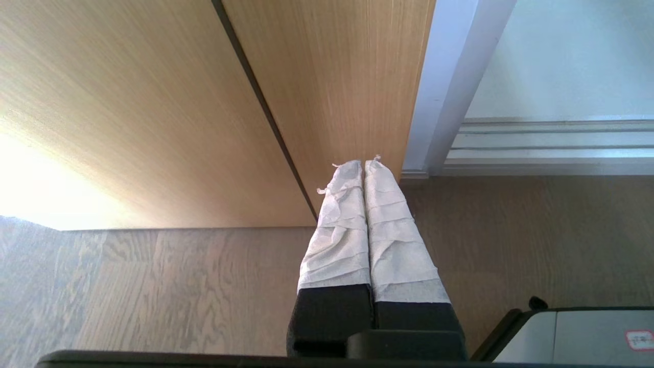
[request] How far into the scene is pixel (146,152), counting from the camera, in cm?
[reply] 43.7 centimetres
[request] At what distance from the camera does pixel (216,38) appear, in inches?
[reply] 10.4 inches
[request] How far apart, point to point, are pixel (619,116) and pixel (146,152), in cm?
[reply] 93.6 centimetres
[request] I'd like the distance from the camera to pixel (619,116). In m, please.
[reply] 0.726 metres
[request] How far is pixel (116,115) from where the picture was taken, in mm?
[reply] 361 millimetres
